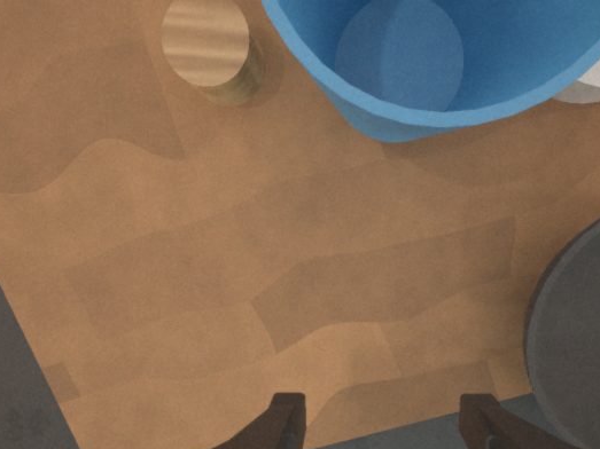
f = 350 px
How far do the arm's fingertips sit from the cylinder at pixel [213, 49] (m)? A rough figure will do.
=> 0.14 m.
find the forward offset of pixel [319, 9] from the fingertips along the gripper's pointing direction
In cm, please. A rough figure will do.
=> 3 cm.
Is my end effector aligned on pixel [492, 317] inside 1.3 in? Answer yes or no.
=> No.
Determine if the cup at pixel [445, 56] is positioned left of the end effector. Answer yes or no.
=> No.
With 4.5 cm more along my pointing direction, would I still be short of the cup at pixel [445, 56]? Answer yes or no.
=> Yes.
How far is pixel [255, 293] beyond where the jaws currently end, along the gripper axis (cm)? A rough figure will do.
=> 6 cm.
